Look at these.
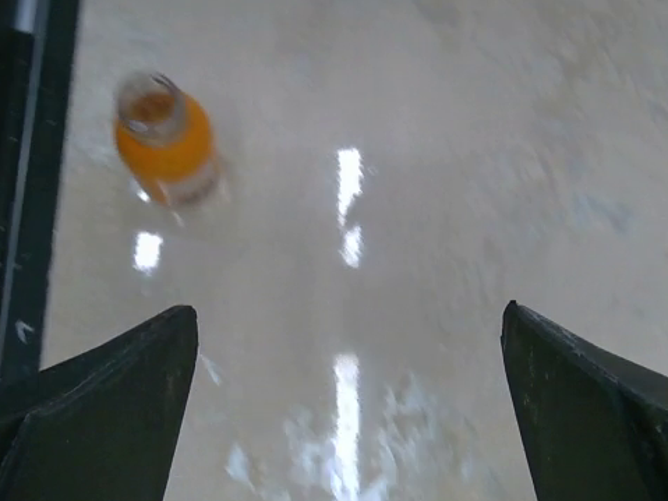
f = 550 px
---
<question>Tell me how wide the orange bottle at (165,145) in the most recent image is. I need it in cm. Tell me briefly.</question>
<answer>Something like 6.0 cm.</answer>
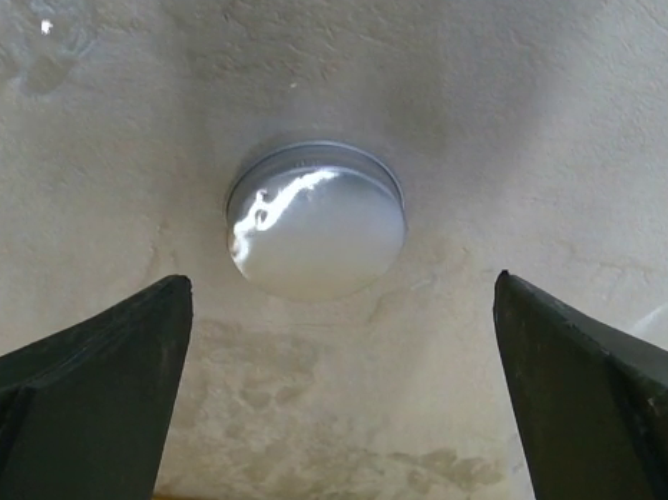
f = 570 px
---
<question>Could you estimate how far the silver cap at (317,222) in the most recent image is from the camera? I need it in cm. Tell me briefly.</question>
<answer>Depth: 16.5 cm.</answer>
